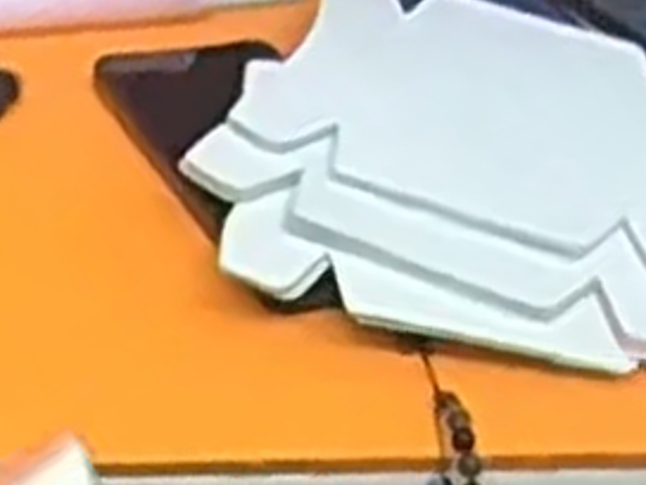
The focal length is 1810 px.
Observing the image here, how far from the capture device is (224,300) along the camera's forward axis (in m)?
0.600

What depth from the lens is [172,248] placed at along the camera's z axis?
631 mm

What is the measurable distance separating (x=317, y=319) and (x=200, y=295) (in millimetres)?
46

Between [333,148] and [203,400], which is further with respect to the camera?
[333,148]

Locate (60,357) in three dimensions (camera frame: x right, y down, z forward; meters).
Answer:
(-0.085, 0.037, 0.589)

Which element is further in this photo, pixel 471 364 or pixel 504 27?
pixel 504 27

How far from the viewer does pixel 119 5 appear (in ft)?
2.505

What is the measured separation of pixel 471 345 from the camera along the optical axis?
22.93 inches

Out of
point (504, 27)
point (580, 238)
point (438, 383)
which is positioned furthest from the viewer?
point (504, 27)

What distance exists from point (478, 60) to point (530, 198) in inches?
3.85

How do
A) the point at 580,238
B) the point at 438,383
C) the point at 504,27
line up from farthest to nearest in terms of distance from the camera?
the point at 504,27 > the point at 580,238 > the point at 438,383

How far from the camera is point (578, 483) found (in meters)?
0.557

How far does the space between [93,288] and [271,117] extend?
0.095 meters

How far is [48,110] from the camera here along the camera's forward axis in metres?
0.681

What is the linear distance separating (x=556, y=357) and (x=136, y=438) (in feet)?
0.448

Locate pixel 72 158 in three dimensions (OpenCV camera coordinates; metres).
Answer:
(-0.091, -0.031, 0.664)

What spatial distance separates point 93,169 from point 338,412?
151mm

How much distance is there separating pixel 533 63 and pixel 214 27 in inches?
5.14

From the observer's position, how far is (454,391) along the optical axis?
564mm

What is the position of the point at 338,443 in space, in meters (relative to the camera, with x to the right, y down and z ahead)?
(0.005, 0.062, 0.557)

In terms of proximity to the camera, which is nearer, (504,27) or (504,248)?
(504,248)

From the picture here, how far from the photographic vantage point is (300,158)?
64.2 cm

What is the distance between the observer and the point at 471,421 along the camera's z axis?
553 millimetres
